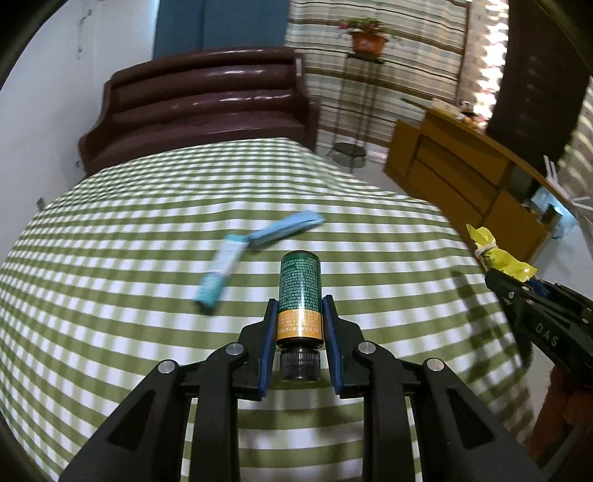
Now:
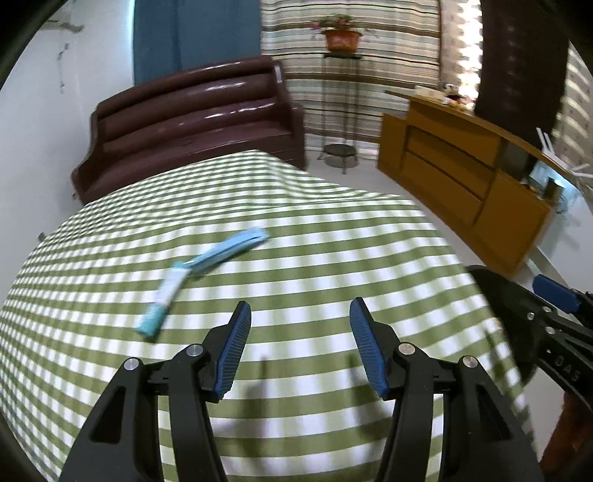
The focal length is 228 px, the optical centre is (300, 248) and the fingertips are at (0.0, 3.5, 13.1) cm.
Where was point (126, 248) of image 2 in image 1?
[163, 216]
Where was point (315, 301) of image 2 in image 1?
[370, 282]
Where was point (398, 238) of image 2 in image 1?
[431, 237]
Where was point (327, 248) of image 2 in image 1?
[375, 238]
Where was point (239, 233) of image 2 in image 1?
[296, 213]
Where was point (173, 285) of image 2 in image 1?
[232, 257]
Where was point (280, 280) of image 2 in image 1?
[338, 261]
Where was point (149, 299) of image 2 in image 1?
[201, 270]
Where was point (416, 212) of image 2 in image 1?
[441, 217]
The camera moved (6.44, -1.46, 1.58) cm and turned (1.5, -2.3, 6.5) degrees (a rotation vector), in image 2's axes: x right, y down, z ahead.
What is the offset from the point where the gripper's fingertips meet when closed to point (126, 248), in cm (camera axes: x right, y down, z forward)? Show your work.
In image 1: (163, 216)
Lens distortion: too large to triangulate
Depth: about 23.1 cm
Right of the camera: about -22.5 cm
Down from the camera: about 0.0 cm
From the fingertips = (right, down, depth) - fingertips = (-22.5, 0.0, 23.1) - (0.0, 3.5, 13.1) = (-22.5, -3.5, 10.0) cm
If I closed now, would that point be between the fingertips? no
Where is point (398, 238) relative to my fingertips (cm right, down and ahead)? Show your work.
In image 1: (431, 237)
Lens distortion: too large to triangulate
Depth: about 22.8 cm
Right of the camera: about 10.6 cm
Down from the camera: about -1.1 cm
From the fingertips = (right, down, depth) - fingertips = (10.6, -1.1, 22.8) - (0.0, 3.5, 13.1) = (10.6, -4.6, 9.7) cm
If I closed now, would that point be between the fingertips? no
